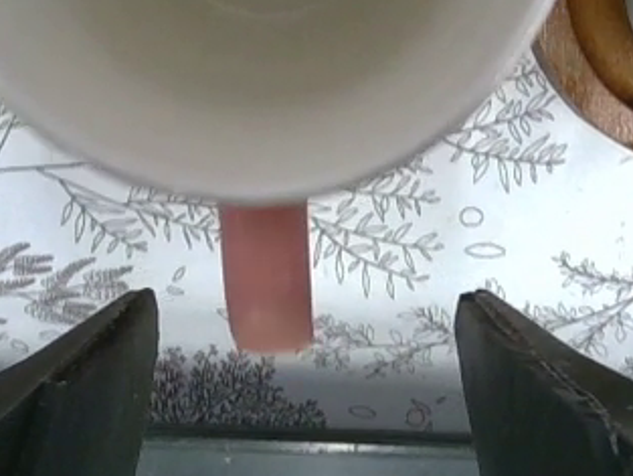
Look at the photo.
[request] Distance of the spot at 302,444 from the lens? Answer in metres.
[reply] 0.241 m
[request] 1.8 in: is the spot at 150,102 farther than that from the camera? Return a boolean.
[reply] True
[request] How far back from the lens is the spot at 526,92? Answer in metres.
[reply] 0.211 m
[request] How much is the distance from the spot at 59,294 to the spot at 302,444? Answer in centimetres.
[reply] 8.4 cm
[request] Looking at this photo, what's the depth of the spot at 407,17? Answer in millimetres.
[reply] 119 mm
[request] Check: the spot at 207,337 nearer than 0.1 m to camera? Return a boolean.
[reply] False
